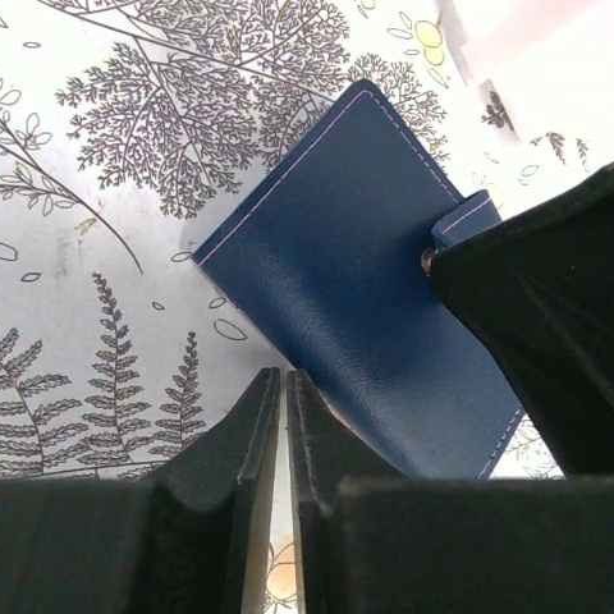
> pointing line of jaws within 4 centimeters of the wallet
Yes
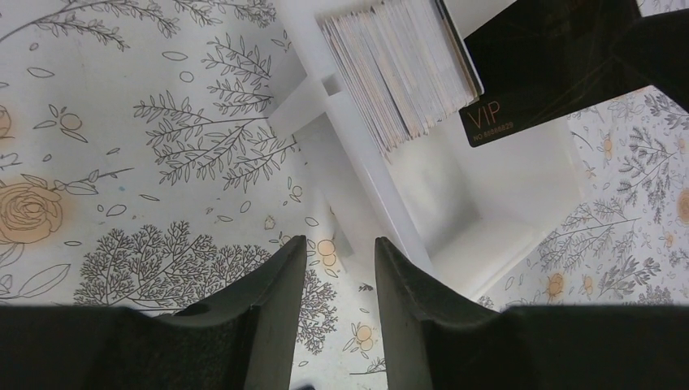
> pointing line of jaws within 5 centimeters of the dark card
No
